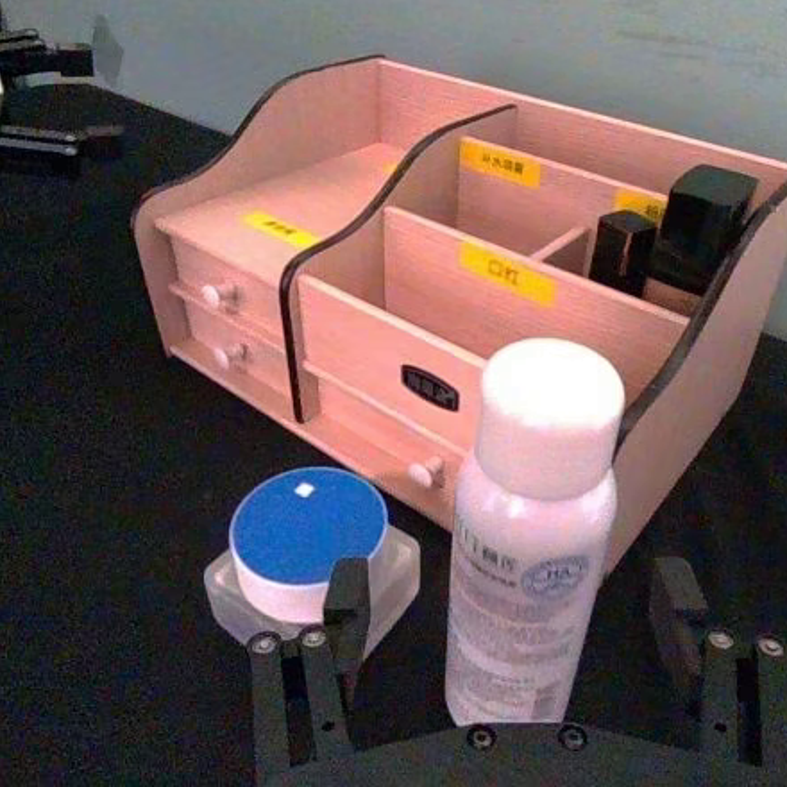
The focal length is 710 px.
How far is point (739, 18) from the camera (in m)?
0.400
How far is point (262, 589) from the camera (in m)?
0.227
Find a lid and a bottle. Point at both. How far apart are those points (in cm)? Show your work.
Lid: at (551, 392), depth ≈ 16.4 cm
Bottle: at (537, 501), depth ≈ 17.2 cm
Difference in the image plane ≈ 2.7 cm
Depth difference = 17.2 - 16.4 = 0.8 cm
Straight-line distance = sqrt(difference in the image plane^2 + depth difference^2) = sqrt(2.7^2 + 0.8^2) = 2.8 cm
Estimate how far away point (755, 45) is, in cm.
40.1
